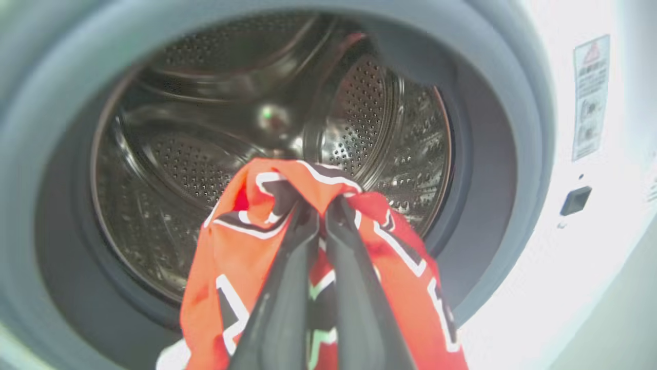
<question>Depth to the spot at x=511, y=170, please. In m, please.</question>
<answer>around 0.187 m</answer>
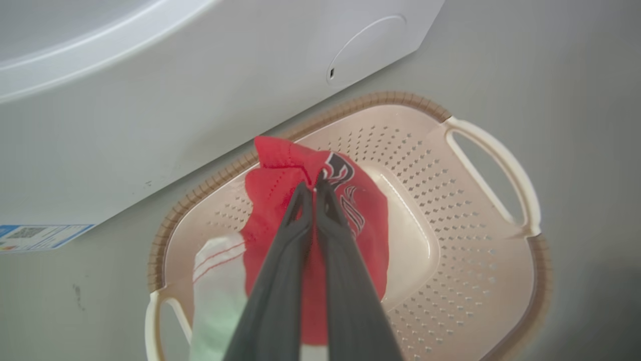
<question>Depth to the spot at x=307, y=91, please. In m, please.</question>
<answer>around 0.304 m</answer>
